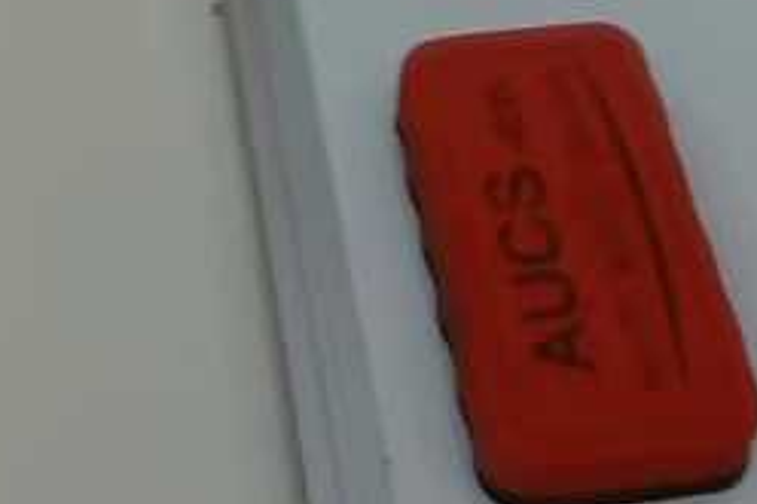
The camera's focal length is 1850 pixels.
How long is the eraser in reality (millimeters)?

112 mm.

the eraser, width
Give it in millimeters.

60 mm.

I want to know how far the eraser is from the camera. Give it in millimeters.

397 mm.

